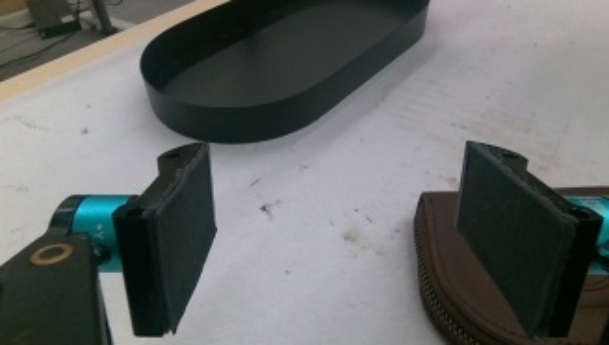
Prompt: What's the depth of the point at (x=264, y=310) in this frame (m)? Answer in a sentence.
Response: The camera is separated from the point at (x=264, y=310) by 0.188 m.

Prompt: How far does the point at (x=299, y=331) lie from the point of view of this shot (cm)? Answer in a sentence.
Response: The depth of the point at (x=299, y=331) is 18.1 cm.

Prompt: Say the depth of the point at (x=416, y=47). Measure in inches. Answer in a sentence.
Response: In camera coordinates, the point at (x=416, y=47) has a depth of 14.4 in.

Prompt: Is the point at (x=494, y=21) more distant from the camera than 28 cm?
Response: Yep

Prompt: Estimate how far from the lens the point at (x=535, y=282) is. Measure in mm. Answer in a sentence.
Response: The estimated depth of the point at (x=535, y=282) from the camera is 78 mm.

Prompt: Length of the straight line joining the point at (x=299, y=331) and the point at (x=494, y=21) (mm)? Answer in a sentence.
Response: Going straight from the point at (x=299, y=331) to the point at (x=494, y=21) covers 369 mm.

